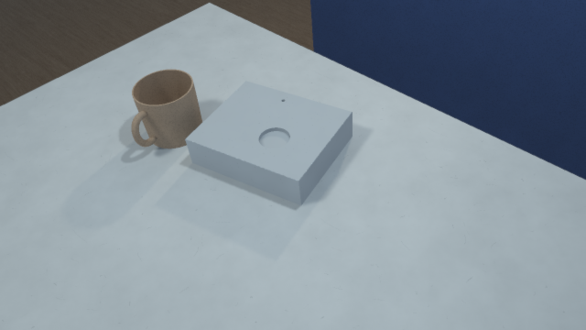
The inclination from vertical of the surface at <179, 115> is 1°.
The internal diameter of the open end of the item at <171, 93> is 8.1 cm.
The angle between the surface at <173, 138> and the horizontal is 88°.
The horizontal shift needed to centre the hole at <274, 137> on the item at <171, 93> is 17.3 cm.
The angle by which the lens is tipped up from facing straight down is 46°.
